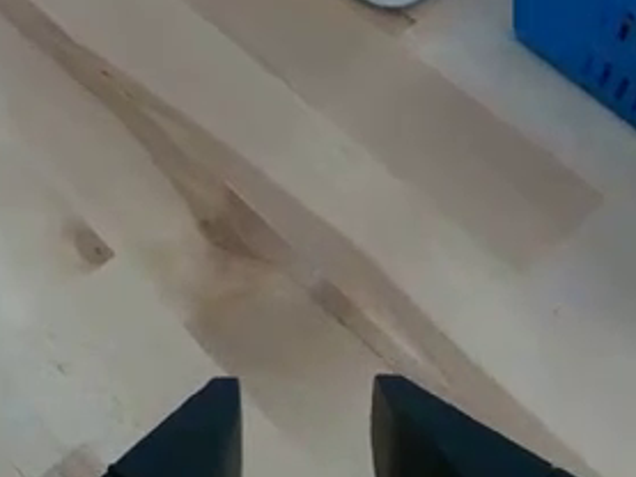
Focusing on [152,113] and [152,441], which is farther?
[152,113]

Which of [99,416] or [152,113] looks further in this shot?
[152,113]

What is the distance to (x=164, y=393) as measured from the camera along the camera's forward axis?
8.54 inches

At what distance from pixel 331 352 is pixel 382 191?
6.0cm

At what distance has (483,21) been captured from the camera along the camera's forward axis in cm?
29.4

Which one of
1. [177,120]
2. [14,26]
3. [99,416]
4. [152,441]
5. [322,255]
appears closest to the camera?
[152,441]

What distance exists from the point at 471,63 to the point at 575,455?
0.145 metres

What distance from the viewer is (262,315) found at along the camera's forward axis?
0.756 feet

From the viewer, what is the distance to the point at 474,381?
22.1 centimetres

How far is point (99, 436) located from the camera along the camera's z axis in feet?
0.687

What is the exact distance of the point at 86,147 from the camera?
26.2 centimetres

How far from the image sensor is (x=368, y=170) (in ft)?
0.848

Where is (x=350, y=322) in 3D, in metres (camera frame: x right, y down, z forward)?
(0.009, 0.026, 0.230)

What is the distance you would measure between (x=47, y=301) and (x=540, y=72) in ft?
0.625

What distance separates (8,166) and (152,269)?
6.9 cm

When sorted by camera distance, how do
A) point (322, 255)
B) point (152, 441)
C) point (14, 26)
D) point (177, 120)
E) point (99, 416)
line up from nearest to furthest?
point (152, 441) → point (99, 416) → point (322, 255) → point (177, 120) → point (14, 26)

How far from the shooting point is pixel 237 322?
22.9 centimetres

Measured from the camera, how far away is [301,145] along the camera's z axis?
0.865 feet

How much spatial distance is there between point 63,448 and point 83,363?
26mm

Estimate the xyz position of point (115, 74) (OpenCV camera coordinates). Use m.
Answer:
(-0.076, -0.061, 0.279)

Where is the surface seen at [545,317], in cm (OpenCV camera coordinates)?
(6.8, 2.4, 23.2)

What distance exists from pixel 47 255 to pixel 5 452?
0.066 m
